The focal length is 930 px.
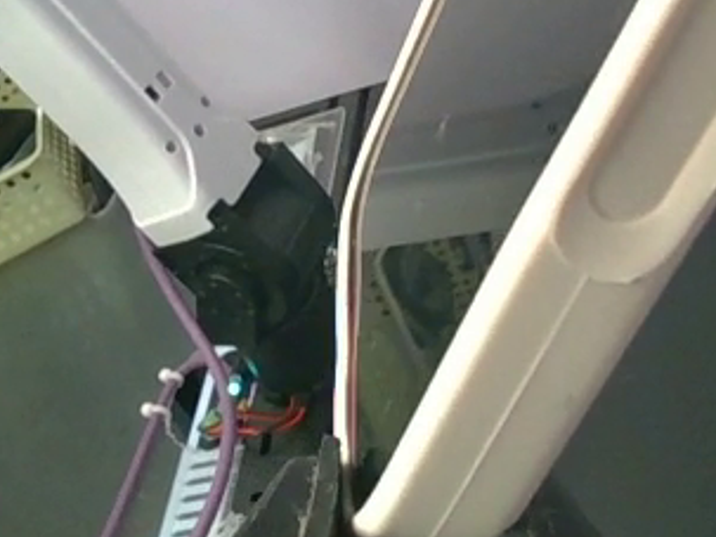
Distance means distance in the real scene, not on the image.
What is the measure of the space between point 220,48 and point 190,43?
27 mm

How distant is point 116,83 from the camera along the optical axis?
1.385ft

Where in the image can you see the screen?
(435, 180)

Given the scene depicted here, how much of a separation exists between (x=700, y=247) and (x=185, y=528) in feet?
1.089

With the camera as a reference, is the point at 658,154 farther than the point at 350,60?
No

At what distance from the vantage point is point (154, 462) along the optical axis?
0.583 meters

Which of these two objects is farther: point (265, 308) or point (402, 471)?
point (265, 308)

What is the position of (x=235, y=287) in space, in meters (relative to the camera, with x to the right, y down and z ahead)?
(-0.061, 0.009, 0.468)

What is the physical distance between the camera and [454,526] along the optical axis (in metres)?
0.088

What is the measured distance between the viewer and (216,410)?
22.21 inches

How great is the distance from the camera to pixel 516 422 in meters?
0.083

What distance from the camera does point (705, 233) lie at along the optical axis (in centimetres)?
53.0

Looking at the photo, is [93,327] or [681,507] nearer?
[681,507]

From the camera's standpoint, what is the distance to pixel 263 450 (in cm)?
54.2

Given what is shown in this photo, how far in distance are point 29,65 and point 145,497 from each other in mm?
270

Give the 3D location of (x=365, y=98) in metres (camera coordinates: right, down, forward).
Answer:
(0.006, -0.146, 0.786)

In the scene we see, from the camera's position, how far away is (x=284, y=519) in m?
0.083

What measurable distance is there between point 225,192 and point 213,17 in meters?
0.368
